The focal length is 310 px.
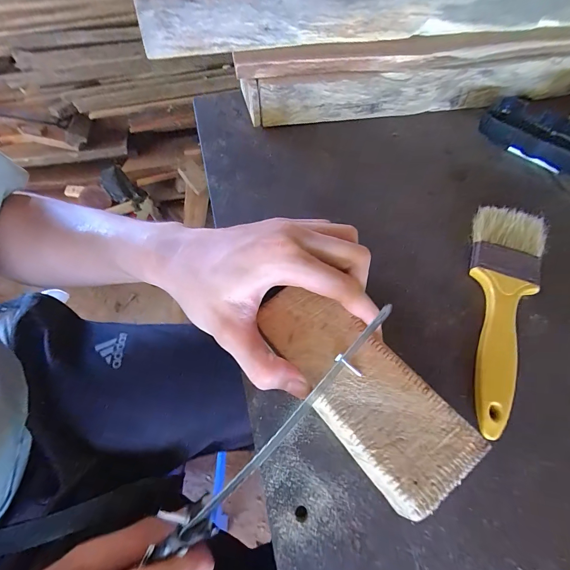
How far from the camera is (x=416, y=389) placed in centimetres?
17.3

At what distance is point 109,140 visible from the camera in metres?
1.133

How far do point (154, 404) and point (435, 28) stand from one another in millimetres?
498

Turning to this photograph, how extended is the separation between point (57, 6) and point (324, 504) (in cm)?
155.6

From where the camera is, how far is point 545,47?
0.339 m

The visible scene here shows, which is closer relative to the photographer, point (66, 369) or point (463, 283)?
point (463, 283)

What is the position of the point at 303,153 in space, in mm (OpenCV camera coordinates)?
(18, -136, 322)

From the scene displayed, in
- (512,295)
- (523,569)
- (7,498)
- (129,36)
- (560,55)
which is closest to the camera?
(523,569)

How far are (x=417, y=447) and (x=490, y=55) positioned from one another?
38.5 centimetres

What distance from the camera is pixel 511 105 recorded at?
0.324m

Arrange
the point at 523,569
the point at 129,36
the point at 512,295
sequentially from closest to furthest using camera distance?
1. the point at 523,569
2. the point at 512,295
3. the point at 129,36

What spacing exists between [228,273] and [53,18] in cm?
140.5

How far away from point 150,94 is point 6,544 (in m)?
1.234

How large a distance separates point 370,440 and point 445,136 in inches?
12.21

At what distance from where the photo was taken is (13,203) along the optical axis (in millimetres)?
270

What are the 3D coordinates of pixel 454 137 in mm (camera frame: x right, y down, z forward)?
(172, -150, 326)

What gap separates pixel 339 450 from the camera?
0.181 meters

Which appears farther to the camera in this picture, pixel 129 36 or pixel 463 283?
pixel 129 36

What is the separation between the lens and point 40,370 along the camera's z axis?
308 millimetres

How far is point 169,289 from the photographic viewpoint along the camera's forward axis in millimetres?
203

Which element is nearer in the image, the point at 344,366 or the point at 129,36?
the point at 344,366

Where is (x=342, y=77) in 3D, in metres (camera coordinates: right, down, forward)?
(0.057, -0.209, 0.318)

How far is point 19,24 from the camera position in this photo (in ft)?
3.185
